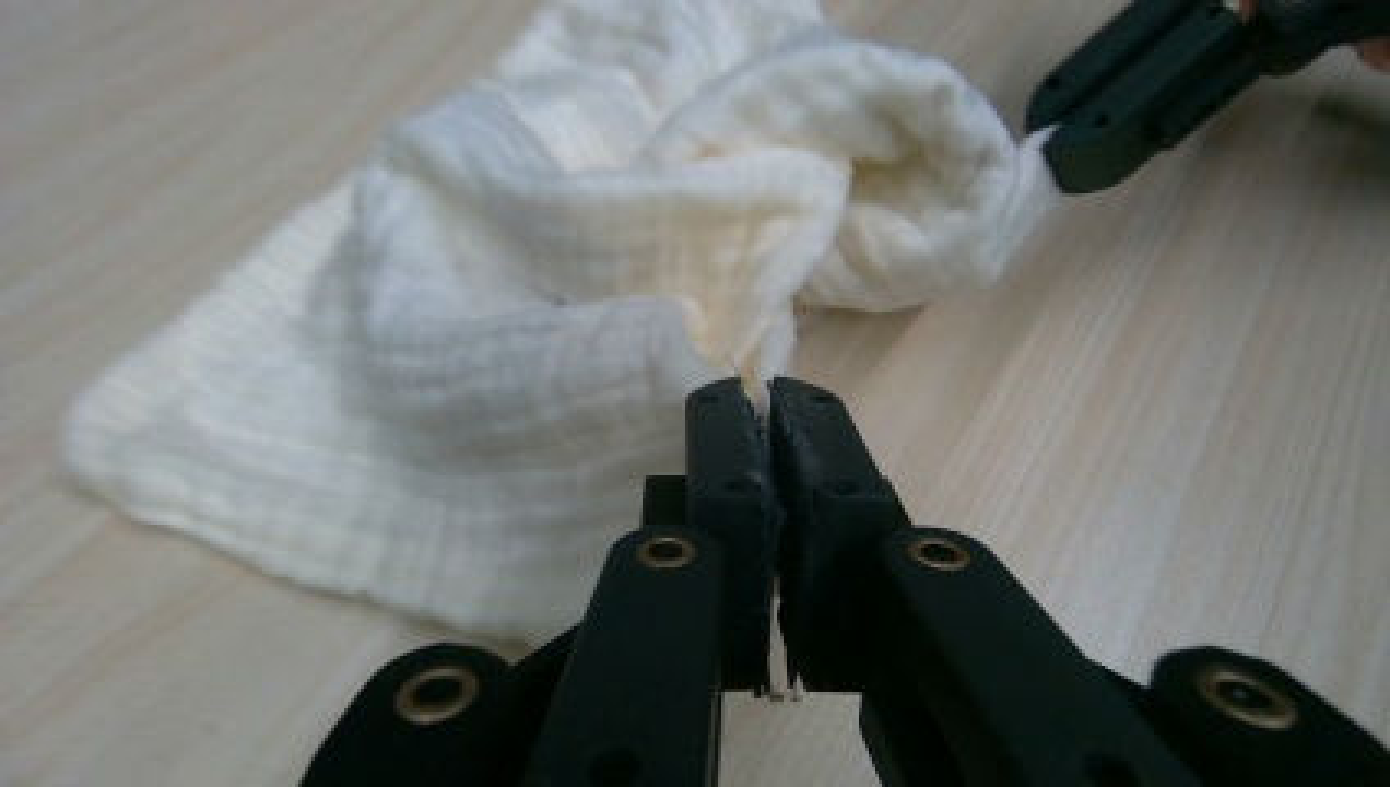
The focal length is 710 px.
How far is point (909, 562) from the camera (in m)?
0.071
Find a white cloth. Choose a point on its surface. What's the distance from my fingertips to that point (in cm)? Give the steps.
Where the fingertips would meet: at (755, 441), depth ≈ 11.4 cm
White cloth: at (391, 418), depth ≈ 15.5 cm
Forward = object depth - fingertip depth = 15.5 - 11.4 = 4.1 cm
Right of the fingertips ≈ -7.6 cm
Down from the fingertips ≈ -0.2 cm
Total distance = sqrt(forward^2 + right^2 + down^2) = sqrt(4.1^2 + (-7.6)^2 + (-0.2)^2) = 8.6 cm
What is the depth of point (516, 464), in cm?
14.2
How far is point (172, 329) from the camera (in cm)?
17.2
